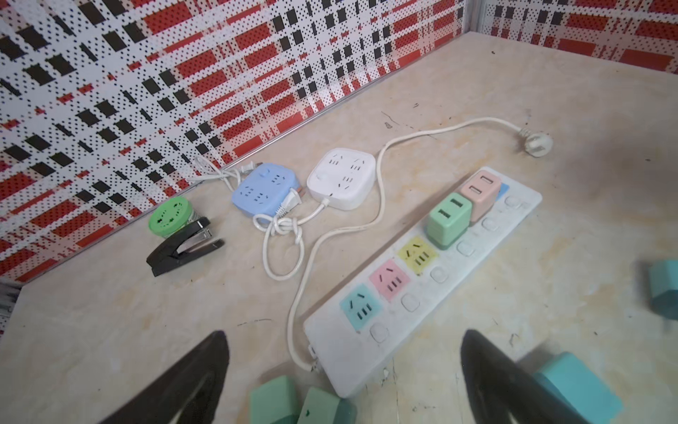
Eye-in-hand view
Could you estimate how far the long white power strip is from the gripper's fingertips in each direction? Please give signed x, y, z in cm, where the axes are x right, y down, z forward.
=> (2.1, 5.7, 14.8)
